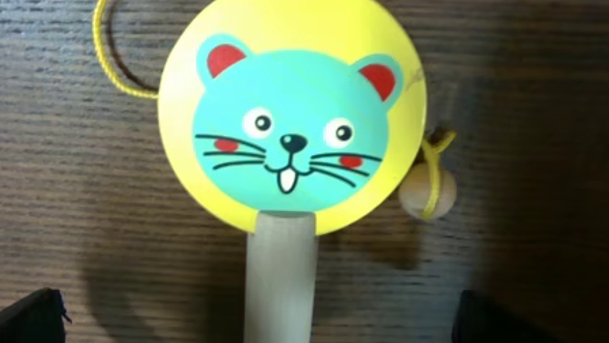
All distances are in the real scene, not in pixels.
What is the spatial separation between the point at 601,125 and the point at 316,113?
0.214ft

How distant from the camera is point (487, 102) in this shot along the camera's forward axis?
97mm

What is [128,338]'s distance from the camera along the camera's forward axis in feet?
0.365

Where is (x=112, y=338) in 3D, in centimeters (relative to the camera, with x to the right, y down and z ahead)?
(-5.0, 4.3, 11.1)

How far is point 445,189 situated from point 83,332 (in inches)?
3.72

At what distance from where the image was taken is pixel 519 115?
9.9 cm

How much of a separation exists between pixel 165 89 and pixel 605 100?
0.302ft

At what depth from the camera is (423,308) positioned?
11.7cm

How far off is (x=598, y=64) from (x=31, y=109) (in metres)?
0.119

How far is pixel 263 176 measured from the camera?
0.282ft

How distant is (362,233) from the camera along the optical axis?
10.6cm

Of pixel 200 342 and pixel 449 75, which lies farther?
pixel 200 342

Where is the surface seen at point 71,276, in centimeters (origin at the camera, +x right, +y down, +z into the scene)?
(-5.7, 2.6, 10.3)

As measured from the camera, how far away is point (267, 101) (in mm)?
81

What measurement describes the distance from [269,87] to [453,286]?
0.232ft

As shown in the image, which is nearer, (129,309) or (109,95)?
(109,95)

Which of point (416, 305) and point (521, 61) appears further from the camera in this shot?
point (416, 305)

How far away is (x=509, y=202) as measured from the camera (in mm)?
107

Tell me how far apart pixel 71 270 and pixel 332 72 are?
7.7 centimetres

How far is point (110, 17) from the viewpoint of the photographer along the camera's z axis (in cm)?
8.2

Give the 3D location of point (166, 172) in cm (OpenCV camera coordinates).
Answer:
(-3.1, 0.0, 9.5)
